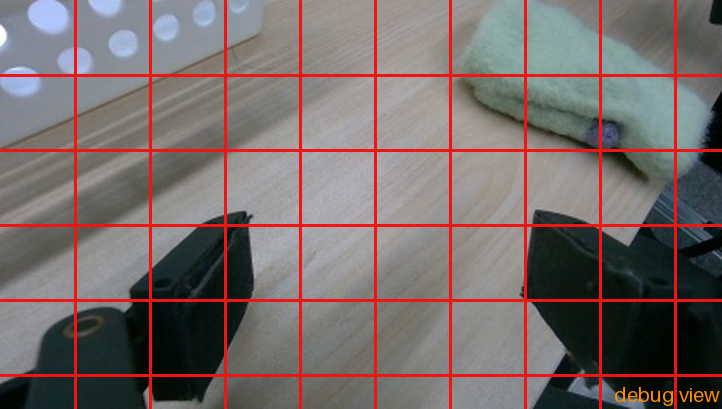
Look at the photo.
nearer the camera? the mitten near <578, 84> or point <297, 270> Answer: point <297, 270>
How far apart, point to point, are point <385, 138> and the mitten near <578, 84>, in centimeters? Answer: 8.7
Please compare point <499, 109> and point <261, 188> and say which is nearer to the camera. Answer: point <261, 188>
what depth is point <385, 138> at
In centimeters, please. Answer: 15.1
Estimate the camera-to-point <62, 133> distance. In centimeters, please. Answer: 12.3
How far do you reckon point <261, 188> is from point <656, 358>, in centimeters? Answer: 11.2
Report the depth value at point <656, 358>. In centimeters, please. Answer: 6.1
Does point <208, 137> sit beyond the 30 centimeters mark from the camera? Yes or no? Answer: No.
